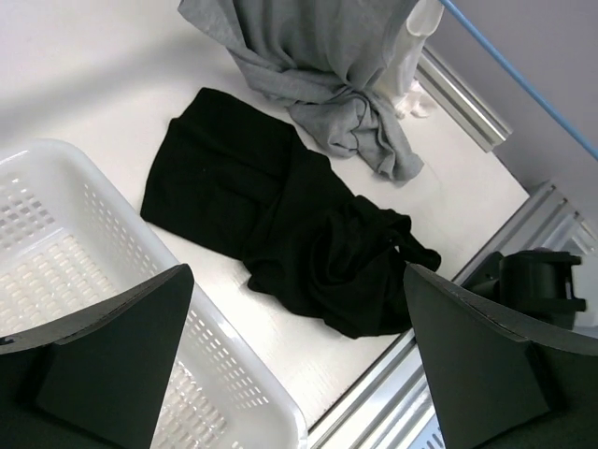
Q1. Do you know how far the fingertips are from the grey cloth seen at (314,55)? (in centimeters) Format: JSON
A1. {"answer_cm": 38.0}

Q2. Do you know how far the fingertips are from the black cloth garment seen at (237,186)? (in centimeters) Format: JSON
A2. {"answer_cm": 30.7}

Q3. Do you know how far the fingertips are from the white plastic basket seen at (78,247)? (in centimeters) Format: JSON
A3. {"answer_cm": 32.4}

